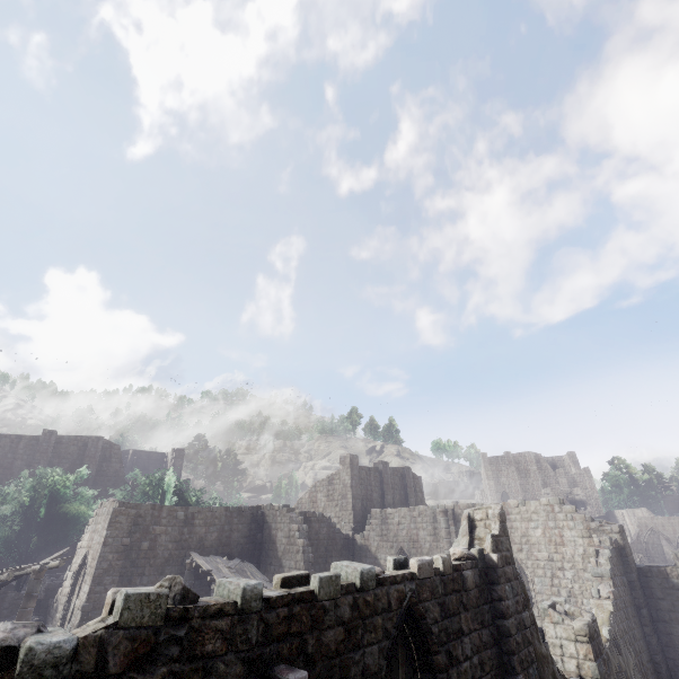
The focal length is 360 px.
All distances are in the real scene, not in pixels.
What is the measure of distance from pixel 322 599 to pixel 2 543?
1311 inches

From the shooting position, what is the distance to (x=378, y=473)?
37923 millimetres

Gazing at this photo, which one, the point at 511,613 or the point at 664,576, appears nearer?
the point at 511,613

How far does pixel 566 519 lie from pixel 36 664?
2569 cm

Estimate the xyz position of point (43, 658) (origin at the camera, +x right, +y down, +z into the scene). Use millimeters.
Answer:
(-2991, 3242, 3607)

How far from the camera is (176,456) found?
47545 millimetres

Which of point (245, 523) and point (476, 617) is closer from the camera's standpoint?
point (476, 617)

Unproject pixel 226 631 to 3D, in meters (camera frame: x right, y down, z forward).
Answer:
(-1.53, 3.95, 4.85)

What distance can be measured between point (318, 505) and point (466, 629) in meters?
29.9

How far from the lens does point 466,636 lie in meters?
8.46

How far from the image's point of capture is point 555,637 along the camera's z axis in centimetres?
1279

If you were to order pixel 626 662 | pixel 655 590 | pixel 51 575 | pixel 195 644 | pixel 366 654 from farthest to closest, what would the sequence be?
pixel 51 575 → pixel 655 590 → pixel 626 662 → pixel 366 654 → pixel 195 644

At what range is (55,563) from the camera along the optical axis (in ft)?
52.5

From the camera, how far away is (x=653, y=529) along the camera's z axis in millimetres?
54583

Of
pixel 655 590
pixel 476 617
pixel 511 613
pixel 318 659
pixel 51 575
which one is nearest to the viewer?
pixel 318 659

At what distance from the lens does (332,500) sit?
3528 cm

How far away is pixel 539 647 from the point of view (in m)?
10.5

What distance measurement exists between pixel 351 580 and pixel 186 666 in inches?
123

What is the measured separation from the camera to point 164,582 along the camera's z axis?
15.9 feet

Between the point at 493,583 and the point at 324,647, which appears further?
the point at 493,583

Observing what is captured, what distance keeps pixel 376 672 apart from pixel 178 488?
3507cm

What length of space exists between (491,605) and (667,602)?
1684cm

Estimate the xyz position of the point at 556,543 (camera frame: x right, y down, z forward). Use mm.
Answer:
(12834, 12227, 21752)
